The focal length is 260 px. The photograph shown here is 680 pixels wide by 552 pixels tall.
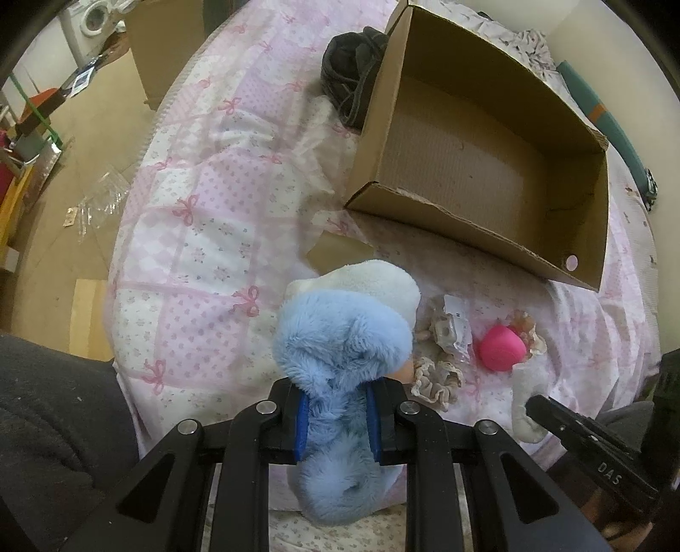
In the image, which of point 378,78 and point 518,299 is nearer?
point 378,78

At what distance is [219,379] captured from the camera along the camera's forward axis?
5.66 inches

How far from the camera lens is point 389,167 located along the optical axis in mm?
223

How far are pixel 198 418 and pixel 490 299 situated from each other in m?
0.259

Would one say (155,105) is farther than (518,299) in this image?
Yes

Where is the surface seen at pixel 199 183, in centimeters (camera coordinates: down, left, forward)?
(-8.6, 11.3, 18.0)

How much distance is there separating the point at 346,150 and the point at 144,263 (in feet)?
0.670

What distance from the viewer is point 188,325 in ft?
0.504

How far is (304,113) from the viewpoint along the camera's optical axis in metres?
0.231

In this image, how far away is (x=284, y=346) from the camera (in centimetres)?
9.5

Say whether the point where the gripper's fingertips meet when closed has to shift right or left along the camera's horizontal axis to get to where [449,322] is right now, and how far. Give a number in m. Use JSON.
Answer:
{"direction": "right", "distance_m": 0.085}

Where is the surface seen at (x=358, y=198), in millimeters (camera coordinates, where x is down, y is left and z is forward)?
(-62, -15, 171)

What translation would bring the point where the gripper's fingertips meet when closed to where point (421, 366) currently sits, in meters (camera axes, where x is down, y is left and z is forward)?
(0.022, -0.062, 0.047)

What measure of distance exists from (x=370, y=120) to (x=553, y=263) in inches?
10.91

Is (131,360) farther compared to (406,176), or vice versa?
(406,176)

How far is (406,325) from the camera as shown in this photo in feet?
0.324

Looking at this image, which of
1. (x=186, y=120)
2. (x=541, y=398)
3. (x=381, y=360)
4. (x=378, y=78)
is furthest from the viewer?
(x=186, y=120)

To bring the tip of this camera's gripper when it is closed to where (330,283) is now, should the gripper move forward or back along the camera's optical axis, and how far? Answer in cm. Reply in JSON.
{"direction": "back", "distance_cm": 2.2}

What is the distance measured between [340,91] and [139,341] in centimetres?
30.5

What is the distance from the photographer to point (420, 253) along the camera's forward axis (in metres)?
0.214

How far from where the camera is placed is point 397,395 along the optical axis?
0.281 feet

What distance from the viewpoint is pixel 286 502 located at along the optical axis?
0.151 metres

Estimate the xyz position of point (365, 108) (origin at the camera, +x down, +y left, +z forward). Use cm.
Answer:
(-18.2, -2.9, 21.9)

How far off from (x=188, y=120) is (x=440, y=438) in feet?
1.076

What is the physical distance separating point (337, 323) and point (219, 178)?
0.166m

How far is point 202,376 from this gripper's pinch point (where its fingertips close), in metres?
0.087

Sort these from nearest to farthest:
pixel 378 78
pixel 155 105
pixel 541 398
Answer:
pixel 541 398 < pixel 378 78 < pixel 155 105
